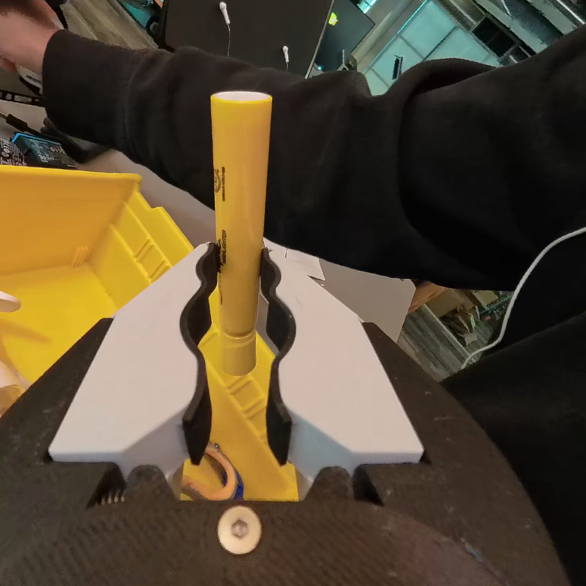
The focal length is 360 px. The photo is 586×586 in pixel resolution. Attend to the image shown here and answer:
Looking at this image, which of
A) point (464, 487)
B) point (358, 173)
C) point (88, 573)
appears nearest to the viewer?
point (88, 573)

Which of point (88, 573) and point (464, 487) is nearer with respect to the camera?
point (88, 573)

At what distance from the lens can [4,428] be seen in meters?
0.06

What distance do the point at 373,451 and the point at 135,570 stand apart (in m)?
0.04

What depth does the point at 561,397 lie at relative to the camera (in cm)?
20.8

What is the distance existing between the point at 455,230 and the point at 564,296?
0.07 m

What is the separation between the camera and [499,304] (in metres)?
5.21

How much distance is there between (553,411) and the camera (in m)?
0.21

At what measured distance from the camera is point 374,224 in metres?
0.28

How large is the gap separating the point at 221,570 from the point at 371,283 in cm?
86.8

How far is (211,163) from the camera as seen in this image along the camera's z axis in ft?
0.92

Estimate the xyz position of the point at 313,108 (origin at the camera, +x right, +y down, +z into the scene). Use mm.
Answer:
(13, -137, 266)

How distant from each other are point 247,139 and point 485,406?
0.22 metres

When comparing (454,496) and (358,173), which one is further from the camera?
(358,173)

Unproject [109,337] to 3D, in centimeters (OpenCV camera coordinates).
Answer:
(-4.5, 1.1, 8.3)

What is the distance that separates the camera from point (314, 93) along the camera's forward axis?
0.877 ft

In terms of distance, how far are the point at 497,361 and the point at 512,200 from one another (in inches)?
4.07

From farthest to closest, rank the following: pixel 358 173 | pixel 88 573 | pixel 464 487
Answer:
pixel 358 173
pixel 464 487
pixel 88 573

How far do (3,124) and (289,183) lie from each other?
333 millimetres

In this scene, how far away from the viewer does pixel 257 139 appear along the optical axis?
0.11 metres

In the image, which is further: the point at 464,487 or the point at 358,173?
the point at 358,173

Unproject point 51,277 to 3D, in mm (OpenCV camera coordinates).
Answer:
(-208, -14, 286)

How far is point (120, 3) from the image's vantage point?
3.86m
